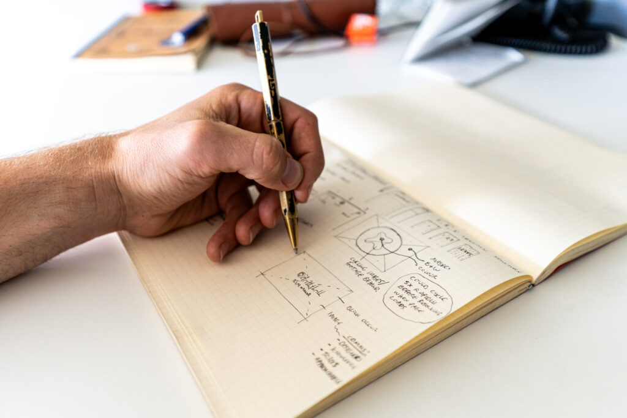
The camera is separated from the gold pen located at column 275, row 117 by 38 cm.
The camera is separated from the blue pen located at column 185, row 32 by 65 cm.
The camera is separated from pixel column 307, row 276 by 35 cm.
The camera is separated from pixel column 85, row 193 by 38 cm.
The camera is separated from pixel column 585, row 238 by 36 cm.
